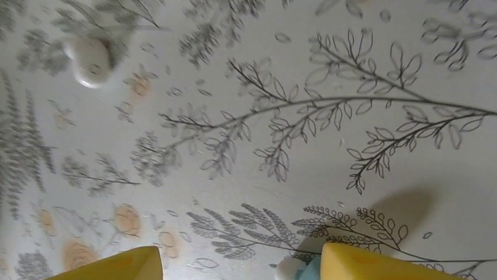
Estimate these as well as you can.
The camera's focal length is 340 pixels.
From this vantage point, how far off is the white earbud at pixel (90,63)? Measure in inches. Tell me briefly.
About 5.7 inches.

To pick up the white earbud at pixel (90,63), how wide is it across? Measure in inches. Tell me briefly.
Probably around 0.6 inches.

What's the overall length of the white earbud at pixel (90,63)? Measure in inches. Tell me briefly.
Around 0.9 inches, longest side.

